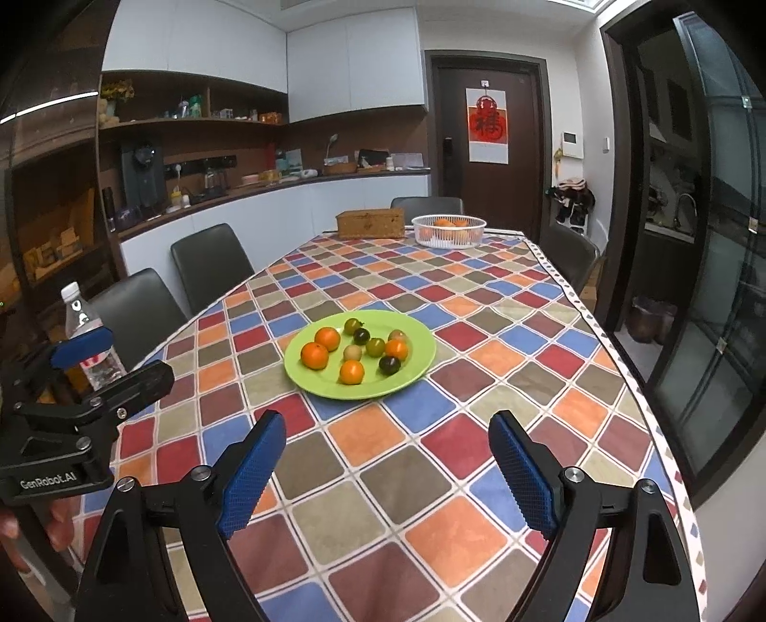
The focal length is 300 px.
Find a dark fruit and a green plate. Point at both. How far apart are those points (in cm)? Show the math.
Dark fruit: pixel (389, 366), depth: about 38.3 cm
Green plate: pixel (323, 383), depth: about 36.8 cm
Offset in the image plane: about 8.7 cm
Depth offset = 38.3 - 36.8 = 1.5 cm
Total distance = sqrt(offset in the image plane^2 + depth offset^2) = sqrt(8.7^2 + 1.5^2) = 8.8 cm
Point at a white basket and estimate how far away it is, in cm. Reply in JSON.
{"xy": [467, 236], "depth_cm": 89.9}
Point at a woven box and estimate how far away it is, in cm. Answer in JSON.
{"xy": [354, 223], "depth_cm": 106.9}
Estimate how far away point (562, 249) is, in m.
0.739
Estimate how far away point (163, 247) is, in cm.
89.8
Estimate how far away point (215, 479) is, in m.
0.070
